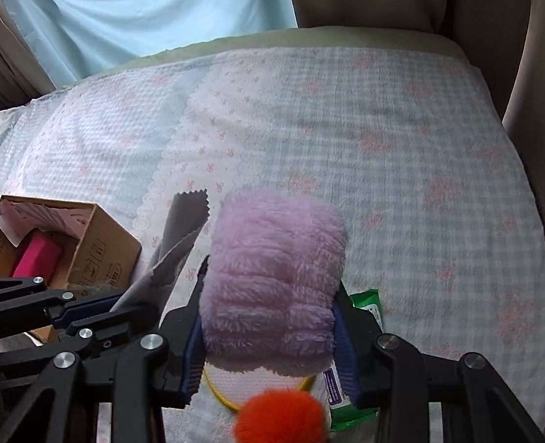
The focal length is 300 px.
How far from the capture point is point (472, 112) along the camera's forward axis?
1.160ft

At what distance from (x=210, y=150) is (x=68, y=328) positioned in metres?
0.353

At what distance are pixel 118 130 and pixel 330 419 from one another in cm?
60.9

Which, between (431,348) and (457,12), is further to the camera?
(457,12)

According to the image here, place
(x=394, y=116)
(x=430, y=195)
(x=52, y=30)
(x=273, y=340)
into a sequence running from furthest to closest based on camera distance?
1. (x=52, y=30)
2. (x=394, y=116)
3. (x=430, y=195)
4. (x=273, y=340)

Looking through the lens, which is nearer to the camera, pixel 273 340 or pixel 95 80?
pixel 273 340

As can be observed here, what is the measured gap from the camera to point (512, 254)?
0.244 metres

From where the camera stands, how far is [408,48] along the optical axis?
1.551ft

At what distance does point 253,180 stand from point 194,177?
92 millimetres

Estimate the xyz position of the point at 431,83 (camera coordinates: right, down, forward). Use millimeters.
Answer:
(261, -222, 405)

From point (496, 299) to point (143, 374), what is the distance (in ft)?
1.014

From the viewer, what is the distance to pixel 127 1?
755 mm

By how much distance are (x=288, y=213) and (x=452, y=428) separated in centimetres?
8.8

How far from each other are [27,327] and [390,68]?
0.571 metres

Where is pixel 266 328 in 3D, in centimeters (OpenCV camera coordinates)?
(-0.2, 3.3, 8.8)

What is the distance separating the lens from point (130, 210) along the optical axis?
417 mm

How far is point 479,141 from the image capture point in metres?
0.327

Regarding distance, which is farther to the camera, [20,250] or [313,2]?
[313,2]

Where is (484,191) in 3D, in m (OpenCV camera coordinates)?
(0.252, -0.033, 0.293)

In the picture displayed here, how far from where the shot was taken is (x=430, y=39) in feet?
1.614

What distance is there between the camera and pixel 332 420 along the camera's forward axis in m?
0.205

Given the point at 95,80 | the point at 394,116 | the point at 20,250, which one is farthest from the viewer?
the point at 95,80

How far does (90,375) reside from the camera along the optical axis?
6.4 centimetres
